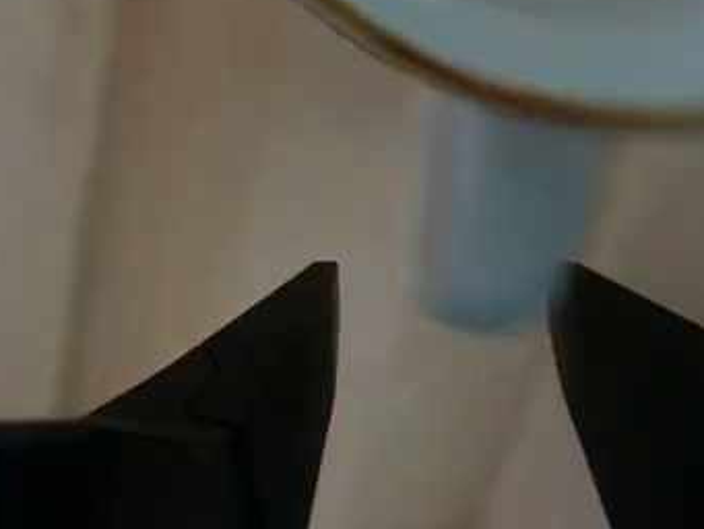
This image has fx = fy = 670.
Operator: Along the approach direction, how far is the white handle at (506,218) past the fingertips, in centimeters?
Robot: 7.8 centimeters
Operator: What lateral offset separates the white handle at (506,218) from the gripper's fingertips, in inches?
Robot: right: 0.9 inches
